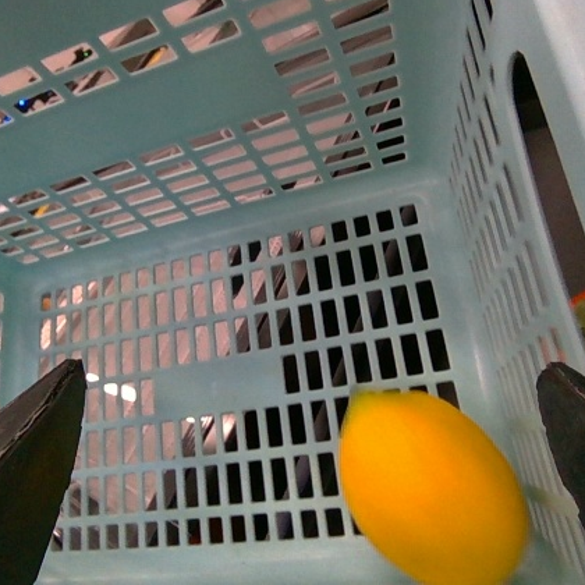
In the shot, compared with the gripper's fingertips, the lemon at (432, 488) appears lower.
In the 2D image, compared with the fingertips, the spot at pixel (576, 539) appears lower.
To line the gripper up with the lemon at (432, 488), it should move 0.054 meters right and 0.104 meters down.
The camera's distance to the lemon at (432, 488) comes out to 0.201 meters.
